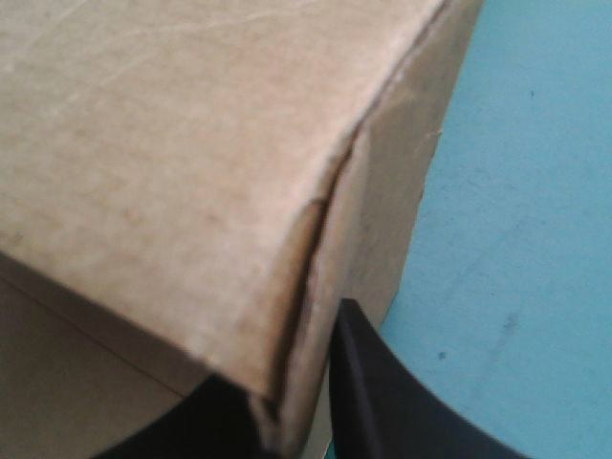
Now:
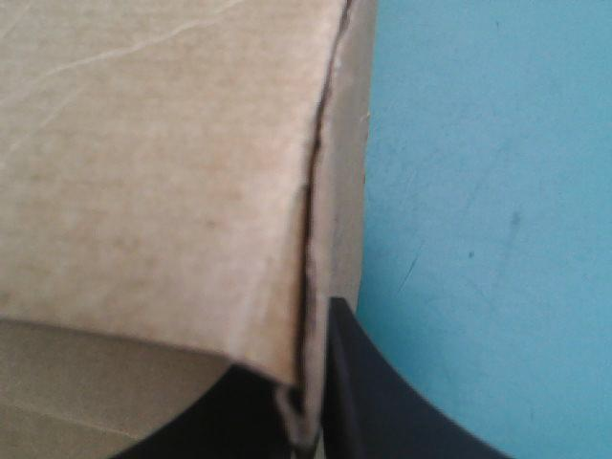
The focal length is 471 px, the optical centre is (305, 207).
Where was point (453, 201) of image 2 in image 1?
[435, 279]
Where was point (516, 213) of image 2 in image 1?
[514, 315]
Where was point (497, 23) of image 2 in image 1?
[530, 92]
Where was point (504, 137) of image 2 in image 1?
[515, 217]
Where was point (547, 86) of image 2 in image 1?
[578, 172]
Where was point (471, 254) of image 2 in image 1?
[444, 354]
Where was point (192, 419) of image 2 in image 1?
on the gripper
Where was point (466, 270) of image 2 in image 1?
[432, 373]
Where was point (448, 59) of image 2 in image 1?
[465, 117]
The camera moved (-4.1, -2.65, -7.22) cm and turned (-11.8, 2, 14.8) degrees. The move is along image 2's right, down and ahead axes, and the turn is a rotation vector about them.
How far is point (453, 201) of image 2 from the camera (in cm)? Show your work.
In image 1: (435, 279)
Lens distortion: small
Without the rotation = (435, 279) rotated by (11.8, -2, -14.8) degrees = (419, 149)
Parallax in y = 149 - 201 = -52 px
Pixels from centre = 149 - 207 = -58 px
Depth = (focal length * move down - pixels from centre * move ahead) / parallax = (471 * (-2.65) - (-58) * (-7.22)) / (-52) = (-1248.15 - 418.76) / (-52) = -1666.91 / (-52) = 32.1 cm
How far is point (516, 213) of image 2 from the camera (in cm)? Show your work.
In image 1: (514, 315)
Lens distortion: small
Without the rotation = (514, 315) rotated by (11.8, -2, -14.8) degrees = (500, 164)
Parallax in y = 164 - 213 = -49 px
Pixels from centre = 164 - 207 = -43 px
Depth = (focal length * move down - pixels from centre * move ahead) / parallax = (471 * (-2.65) - (-43) * (-7.22)) / (-49) = (-1248.15 - 310.46) / (-49) = -1558.61 / (-49) = 31.8 cm
